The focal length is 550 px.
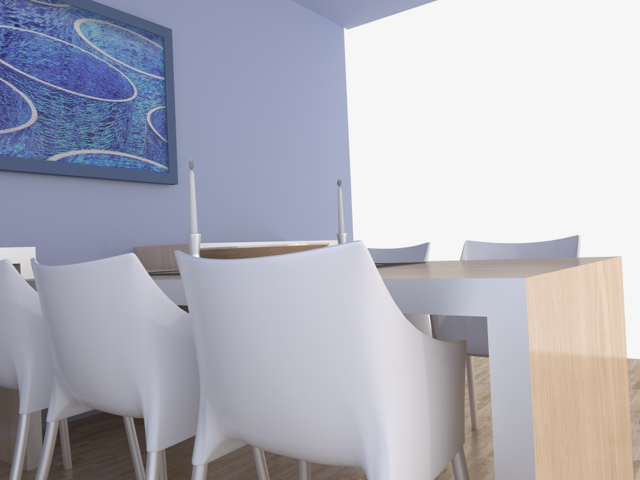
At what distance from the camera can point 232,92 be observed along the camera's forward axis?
12.1 ft

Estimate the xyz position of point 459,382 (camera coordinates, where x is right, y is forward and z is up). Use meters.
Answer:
(0.27, 1.08, -0.28)

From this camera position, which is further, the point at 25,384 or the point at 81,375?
the point at 25,384

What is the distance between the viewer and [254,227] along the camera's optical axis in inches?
149

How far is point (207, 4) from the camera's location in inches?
139

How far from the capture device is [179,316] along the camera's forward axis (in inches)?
49.5

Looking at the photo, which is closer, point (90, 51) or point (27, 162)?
point (27, 162)

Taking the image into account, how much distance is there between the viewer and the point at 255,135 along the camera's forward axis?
3849mm

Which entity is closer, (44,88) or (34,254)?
(34,254)

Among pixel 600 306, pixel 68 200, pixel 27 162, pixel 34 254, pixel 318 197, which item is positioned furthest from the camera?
pixel 318 197

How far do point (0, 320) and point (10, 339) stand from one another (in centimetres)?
6

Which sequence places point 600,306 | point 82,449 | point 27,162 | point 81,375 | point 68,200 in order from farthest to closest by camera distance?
point 68,200, point 27,162, point 82,449, point 600,306, point 81,375

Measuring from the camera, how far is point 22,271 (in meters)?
2.10

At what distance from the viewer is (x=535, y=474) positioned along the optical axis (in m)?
0.92

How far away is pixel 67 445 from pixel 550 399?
1.79 metres

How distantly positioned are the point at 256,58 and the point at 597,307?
3.10 metres

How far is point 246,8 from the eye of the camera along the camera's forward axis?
383cm

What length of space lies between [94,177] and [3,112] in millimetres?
503

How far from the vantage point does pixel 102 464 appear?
2108mm

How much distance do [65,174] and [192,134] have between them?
36.3 inches

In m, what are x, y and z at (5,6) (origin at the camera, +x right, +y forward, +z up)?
(-1.40, 2.47, 1.04)

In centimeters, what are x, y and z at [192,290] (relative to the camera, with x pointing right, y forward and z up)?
(-24, 102, -9)

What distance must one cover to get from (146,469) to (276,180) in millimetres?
2967
